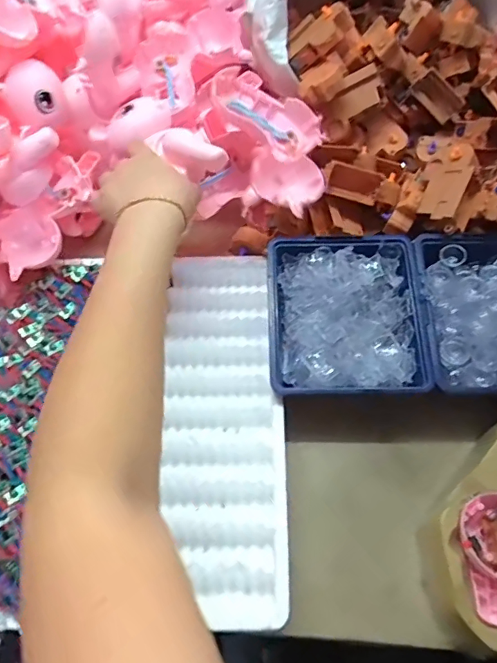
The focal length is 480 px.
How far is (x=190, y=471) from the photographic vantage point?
424mm

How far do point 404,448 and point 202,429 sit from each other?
19.0 cm

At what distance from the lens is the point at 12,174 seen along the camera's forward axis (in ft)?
1.533

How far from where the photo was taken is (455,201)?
46.8 centimetres

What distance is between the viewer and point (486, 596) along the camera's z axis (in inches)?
14.03

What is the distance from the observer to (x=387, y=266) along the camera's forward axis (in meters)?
0.475

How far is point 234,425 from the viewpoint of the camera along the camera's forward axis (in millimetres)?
446

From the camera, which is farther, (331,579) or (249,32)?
(249,32)

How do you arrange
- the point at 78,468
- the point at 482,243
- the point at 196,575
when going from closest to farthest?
the point at 78,468
the point at 196,575
the point at 482,243

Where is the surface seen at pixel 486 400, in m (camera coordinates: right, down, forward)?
(0.209, 0.060, 0.420)

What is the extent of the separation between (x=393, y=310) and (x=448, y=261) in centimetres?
7.7

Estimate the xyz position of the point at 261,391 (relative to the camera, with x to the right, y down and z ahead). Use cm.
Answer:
(1.3, 5.7, 45.7)

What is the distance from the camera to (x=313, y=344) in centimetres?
44.3

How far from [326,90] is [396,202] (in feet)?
0.484

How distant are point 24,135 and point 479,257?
472 millimetres

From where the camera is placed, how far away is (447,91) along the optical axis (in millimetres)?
561

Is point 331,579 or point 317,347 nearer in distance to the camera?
point 331,579

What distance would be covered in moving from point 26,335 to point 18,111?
0.724 ft

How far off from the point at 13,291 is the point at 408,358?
420 millimetres

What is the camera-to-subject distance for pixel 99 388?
25.2cm

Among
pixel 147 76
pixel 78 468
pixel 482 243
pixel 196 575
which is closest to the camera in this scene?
pixel 78 468

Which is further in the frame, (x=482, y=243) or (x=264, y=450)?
(x=482, y=243)

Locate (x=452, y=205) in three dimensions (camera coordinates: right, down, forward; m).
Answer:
(0.200, -0.124, 0.468)
